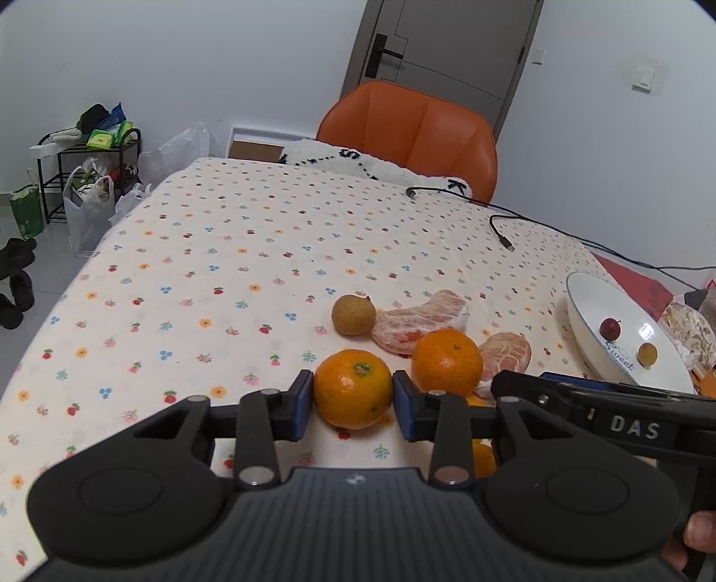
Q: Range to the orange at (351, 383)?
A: The estimated depth of the orange at (351, 383) from the camera is 5.6 in.
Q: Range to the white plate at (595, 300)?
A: The estimated depth of the white plate at (595, 300) from the camera is 12.3 in.
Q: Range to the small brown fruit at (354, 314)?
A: The estimated depth of the small brown fruit at (354, 314) from the camera is 7.8 in.
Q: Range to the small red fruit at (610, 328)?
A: The estimated depth of the small red fruit at (610, 328) from the camera is 10.9 in.
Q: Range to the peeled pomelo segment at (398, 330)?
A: The estimated depth of the peeled pomelo segment at (398, 330) from the camera is 7.9 in.
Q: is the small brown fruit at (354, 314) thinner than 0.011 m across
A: No
